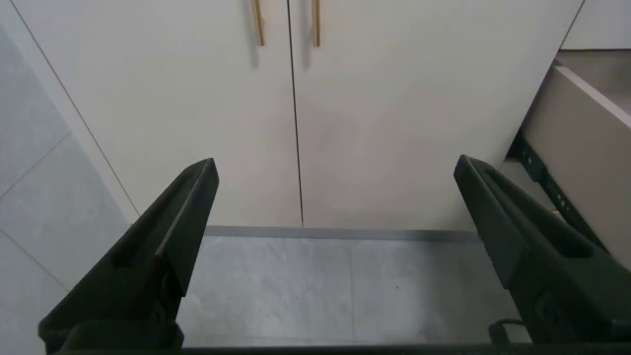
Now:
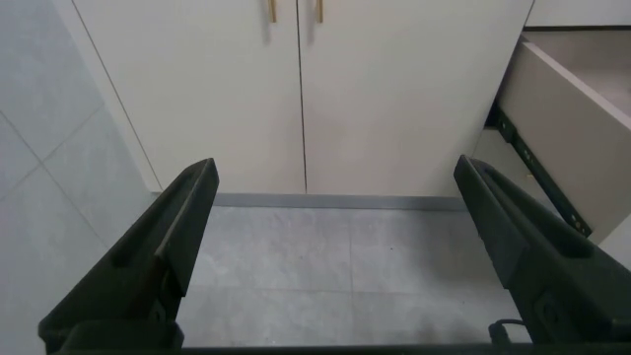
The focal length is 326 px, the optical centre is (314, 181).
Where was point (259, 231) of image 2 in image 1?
[251, 265]
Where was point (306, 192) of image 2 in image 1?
[302, 226]
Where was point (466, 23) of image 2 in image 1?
[491, 45]
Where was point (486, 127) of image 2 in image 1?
[509, 157]
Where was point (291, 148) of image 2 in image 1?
[285, 180]
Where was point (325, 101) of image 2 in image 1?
[324, 130]
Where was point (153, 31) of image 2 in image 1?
[120, 53]
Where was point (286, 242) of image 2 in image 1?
[281, 279]
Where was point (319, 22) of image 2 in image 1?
[316, 46]
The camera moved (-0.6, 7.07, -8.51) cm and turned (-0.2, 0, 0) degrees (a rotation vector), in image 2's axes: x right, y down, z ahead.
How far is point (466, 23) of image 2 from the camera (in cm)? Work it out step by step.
Match in image 1: (491, 45)
Lens distortion: small
With the camera's turn undone = (491, 45) rotated by (0.2, 0, 0) degrees = (491, 44)
Disparity in x = 491 - 466 = 25 px
Pixels from centre = 491 - 314 = 177 px
Depth = (focal length * move right - pixels from centre * move ahead) / disparity = (326 * (-0.6) - 177 * (-8.51)) / 25 = (-195.6 - (-1506.27)) / 25 = 1310.67 / 25 = 52.4 cm
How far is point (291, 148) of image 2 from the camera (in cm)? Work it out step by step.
Match in image 1: (285, 180)
Lens distortion: small
With the camera's turn undone = (285, 180) rotated by (0.2, 0, 0) degrees = (285, 179)
Disparity in y = 179 - 148 = 31 px
Pixels from centre = 179 - 181 = -2 px
Depth = (focal length * move down - pixels from centre * move ahead) / disparity = (326 * 7.07 - (-2) * (-8.51)) / 31 = (2304.82 - 17.02) / 31 = 2287.8 / 31 = 73.8 cm
